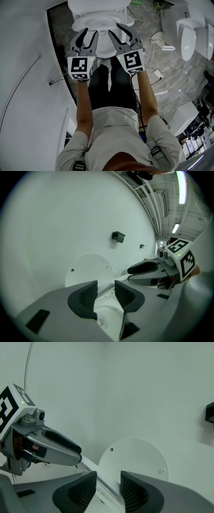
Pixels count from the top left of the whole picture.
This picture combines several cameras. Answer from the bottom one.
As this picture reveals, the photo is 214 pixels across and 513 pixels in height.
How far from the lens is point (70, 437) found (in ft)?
2.437

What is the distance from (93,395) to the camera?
85.9 cm

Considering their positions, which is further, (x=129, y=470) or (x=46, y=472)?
(x=46, y=472)

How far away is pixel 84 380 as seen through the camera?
73.5 cm

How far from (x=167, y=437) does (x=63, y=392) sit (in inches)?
36.77

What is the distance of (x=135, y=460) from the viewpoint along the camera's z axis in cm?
29.4

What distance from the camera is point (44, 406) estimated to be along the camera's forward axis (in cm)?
51.9

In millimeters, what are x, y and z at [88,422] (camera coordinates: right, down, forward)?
(-225, -58, 876)

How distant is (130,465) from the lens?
0.304 m

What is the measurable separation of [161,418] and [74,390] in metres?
0.804

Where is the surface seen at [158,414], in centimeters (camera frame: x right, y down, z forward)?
(36.2, -10.0, 45.7)

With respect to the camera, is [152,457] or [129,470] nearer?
[152,457]

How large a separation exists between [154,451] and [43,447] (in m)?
0.332

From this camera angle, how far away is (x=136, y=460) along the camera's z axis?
290 mm

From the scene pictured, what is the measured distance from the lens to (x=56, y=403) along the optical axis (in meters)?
0.586

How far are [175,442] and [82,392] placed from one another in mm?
942

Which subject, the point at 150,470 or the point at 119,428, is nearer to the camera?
the point at 150,470
